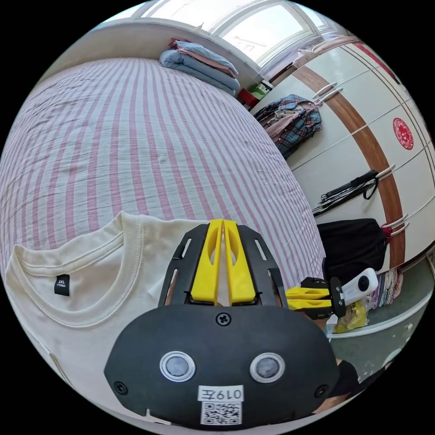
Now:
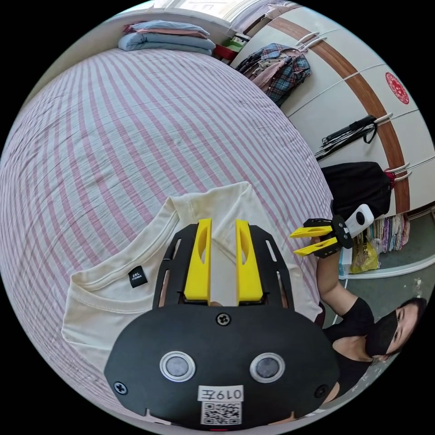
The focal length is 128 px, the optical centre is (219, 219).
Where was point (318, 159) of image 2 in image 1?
[315, 215]
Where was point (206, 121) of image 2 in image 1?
[202, 149]
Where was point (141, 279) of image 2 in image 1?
[65, 289]
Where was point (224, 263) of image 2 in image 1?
hidden
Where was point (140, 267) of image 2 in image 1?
[67, 276]
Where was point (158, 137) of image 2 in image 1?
[144, 149]
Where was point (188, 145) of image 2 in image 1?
[171, 166]
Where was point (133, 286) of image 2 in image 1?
[56, 292]
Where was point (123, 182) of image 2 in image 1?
[89, 180]
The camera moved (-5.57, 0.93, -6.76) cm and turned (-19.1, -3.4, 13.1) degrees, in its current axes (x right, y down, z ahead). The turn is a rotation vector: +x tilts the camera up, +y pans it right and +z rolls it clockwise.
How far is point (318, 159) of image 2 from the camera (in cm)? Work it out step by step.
Same point in image 1: (315, 215)
Lens distortion: too large to triangulate
Depth ≈ 130.9 cm
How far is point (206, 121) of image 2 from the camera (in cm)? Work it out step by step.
Same point in image 1: (202, 149)
Lens distortion: too large to triangulate
Depth ≈ 35.5 cm
